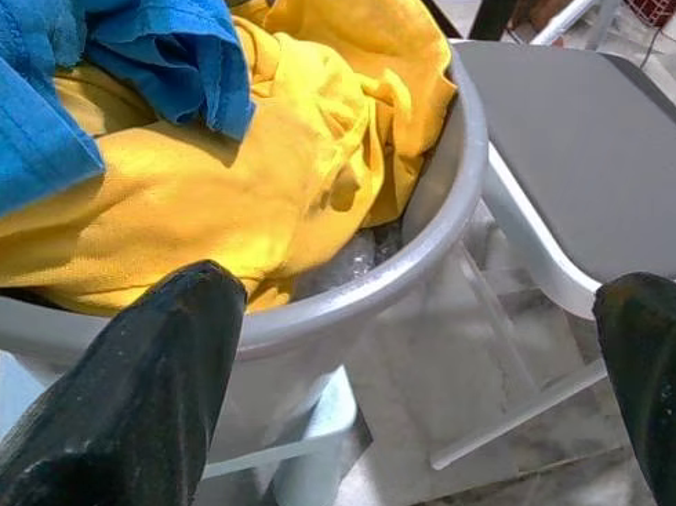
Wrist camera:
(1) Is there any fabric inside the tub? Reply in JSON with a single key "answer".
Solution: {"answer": "yes"}
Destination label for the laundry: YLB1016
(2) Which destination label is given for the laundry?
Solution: YLB1016
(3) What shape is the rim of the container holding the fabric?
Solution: The rim is round.
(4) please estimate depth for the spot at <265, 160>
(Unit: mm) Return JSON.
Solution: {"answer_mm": 273}
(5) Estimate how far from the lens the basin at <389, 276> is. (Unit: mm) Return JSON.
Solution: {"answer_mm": 237}
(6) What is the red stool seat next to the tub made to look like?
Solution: The stool seat next to the tub is grey, not red.
